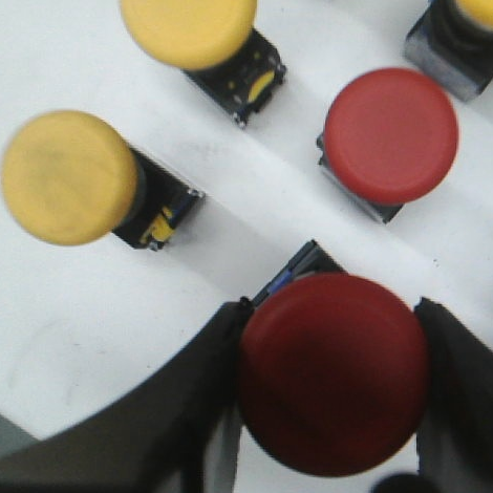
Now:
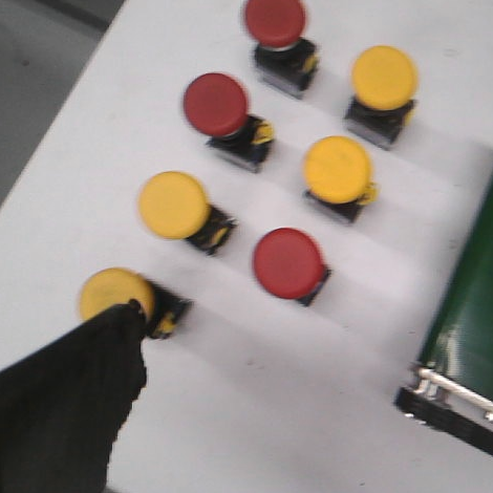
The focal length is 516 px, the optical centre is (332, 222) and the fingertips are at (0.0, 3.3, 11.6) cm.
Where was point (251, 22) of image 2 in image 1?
out of view
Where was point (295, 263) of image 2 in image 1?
[408, 134]
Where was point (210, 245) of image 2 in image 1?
[243, 103]
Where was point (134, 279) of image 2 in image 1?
[106, 136]
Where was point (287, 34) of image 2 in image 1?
out of view
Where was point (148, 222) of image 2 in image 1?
[138, 32]
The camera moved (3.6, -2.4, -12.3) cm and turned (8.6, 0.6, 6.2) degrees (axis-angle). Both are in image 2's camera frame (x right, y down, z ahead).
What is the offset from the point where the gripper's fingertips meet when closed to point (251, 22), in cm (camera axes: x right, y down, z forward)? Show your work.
Match in image 1: out of view, so can't triangulate
Estimated depth ~ 29.8 cm
Right of the camera ~ -4.7 cm
Down from the camera ~ -11.4 cm
From the fingertips = (right, down, depth) - fingertips = (-4.7, -11.4, 29.8) - (0.0, 3.3, 11.6) = (-4.7, -14.7, 18.2) cm
Between the fingers? no
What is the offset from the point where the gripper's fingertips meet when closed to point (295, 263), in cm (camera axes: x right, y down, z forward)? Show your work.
Match in image 1: (408, 134)
Lens distortion: small
Corrected for the turn = (408, 134) rotated by (-8.6, -0.6, -6.2) degrees = (396, 205)
Disparity in x = 396 - 295 = 101 px
Pixels from centre = 396 - 332 = 64 px
Depth = (focal length * move right - pixels from centre * move ahead) / disparity = (516 * 3.6 - 64 * (-12.3)) / 101 = (1857.6 - (-787.2)) / 101 = 2644.8 / 101 = 26.2 cm
Right of the camera = (x - centre x) * depth / focal length = (295 - 332) * 26.2 / 516 = -1.9 cm
Down from the camera = (y - centre y) * depth / focal length = (263 - 222) * 26.2 / 516 = 2.1 cm
From the fingertips = (right, down, depth) - fingertips = (-1.9, 2.1, 26.2) - (0.0, 3.3, 11.6) = (-1.9, -1.2, 14.6) cm
Between the fingers? no
